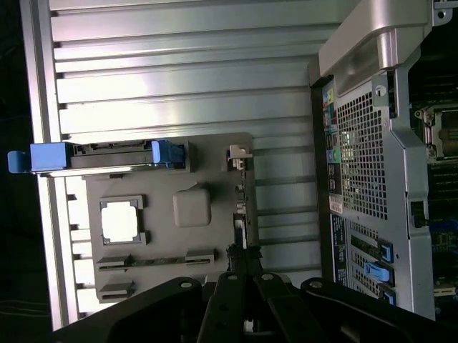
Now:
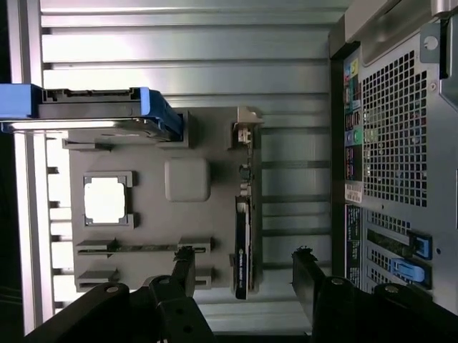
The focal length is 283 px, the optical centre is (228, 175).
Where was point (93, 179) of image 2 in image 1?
[108, 204]
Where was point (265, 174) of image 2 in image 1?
[259, 190]
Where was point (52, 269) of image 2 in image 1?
[75, 284]
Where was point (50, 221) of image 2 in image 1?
[71, 241]
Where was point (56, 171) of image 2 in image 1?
[75, 198]
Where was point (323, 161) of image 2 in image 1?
[310, 176]
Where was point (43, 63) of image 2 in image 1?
[58, 104]
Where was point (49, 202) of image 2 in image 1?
[70, 225]
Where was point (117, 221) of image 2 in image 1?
[131, 239]
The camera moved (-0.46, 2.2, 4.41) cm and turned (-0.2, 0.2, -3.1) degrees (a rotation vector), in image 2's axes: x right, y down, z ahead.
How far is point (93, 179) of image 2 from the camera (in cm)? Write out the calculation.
Same point in image 1: (108, 204)
Lens distortion: small
Corrected for the turn = (108, 204) rotated by (0.2, -0.2, 3.1) degrees = (106, 196)
Disparity in y = 196 - 179 = 17 px
Pixels from centre = 196 - 175 = 21 px
Depth = (focal length × move down - pixels from centre × move ahead) / disparity = (283 × 2.2 - 21 × 4.41) / 17 = (622.6 - 92.61) / 17 = 529.99 / 17 = 31.2 cm
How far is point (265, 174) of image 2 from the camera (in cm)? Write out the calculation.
Same point in image 1: (259, 190)
Lens distortion: small
Corrected for the turn = (259, 190) rotated by (0.2, -0.2, 3.1) degrees = (257, 191)
Disparity in y = 191 - 174 = 17 px
Pixels from centre = 191 - 175 = 16 px
Depth = (focal length × move down - pixels from centre × move ahead) / disparity = (283 × 2.2 - 16 × 4.41) / 17 = (622.6 - 70.56) / 17 = 552.04 / 17 = 32.5 cm
